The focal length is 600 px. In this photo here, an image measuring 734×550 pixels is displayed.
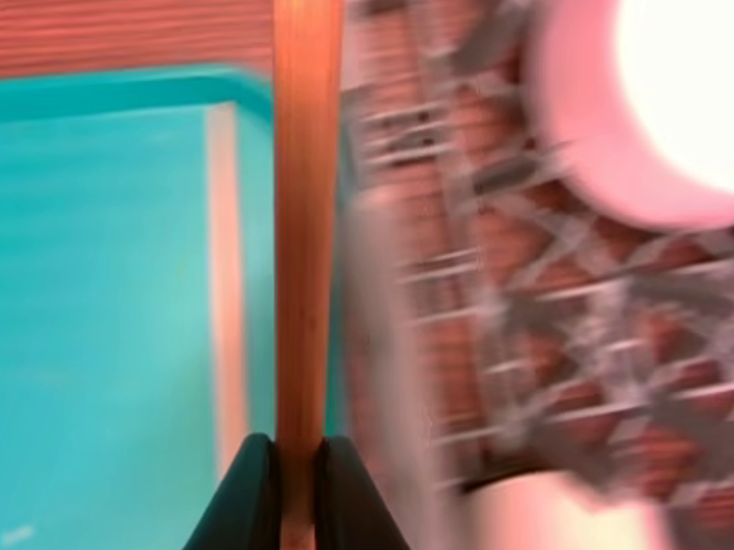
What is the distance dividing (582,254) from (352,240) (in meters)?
0.100

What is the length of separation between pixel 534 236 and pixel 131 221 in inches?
7.05

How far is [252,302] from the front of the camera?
0.267m

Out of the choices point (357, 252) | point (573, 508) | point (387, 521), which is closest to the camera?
point (387, 521)

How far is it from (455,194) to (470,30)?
7.1 centimetres

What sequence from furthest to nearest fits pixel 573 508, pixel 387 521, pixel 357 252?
pixel 357 252
pixel 573 508
pixel 387 521

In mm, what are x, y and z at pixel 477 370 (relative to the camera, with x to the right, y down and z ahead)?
(47, 41, 268)

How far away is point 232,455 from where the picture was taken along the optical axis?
26.9 cm

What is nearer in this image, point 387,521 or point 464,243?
point 387,521

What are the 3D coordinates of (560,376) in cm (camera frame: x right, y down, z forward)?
(8.2, 4.3, 27.0)

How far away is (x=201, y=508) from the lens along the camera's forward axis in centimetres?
26.9

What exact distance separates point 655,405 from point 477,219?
0.360ft

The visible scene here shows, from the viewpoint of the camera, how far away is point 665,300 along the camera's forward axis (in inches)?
10.62

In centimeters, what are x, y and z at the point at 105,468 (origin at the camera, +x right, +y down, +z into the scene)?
(-12.0, 8.9, 26.5)

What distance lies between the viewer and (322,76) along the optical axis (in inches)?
2.43

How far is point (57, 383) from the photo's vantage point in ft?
0.857

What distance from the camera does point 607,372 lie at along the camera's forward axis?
10.66 inches

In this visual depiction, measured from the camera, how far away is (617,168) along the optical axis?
210 millimetres

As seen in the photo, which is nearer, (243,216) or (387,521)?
(387,521)

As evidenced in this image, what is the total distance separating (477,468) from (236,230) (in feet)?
0.486

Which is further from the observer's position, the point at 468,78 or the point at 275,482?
the point at 468,78

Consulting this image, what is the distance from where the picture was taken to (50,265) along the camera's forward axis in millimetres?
259

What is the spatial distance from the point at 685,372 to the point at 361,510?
0.244 meters
